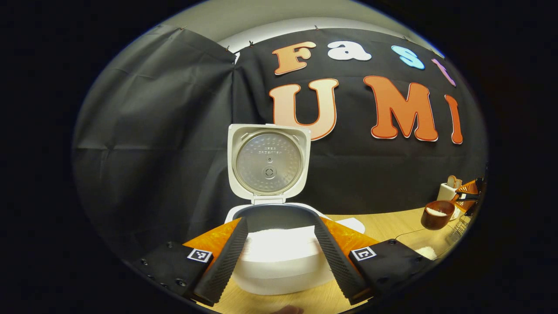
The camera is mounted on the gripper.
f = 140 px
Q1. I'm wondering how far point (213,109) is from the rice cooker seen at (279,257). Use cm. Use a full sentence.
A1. A straight line from the rice cooker seen at (279,257) to point (213,109) would be 80.4 centimetres long.

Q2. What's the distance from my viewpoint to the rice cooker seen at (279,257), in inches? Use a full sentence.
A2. The depth of the rice cooker seen at (279,257) is 4.3 inches.

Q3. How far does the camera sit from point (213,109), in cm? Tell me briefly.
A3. The distance between the lens and point (213,109) is 68.0 centimetres.

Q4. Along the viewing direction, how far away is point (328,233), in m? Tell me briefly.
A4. Point (328,233) is at a depth of 0.101 metres.

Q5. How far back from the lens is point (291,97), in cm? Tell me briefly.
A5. Point (291,97) has a depth from the camera of 58.3 centimetres.

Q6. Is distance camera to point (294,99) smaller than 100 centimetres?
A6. Yes

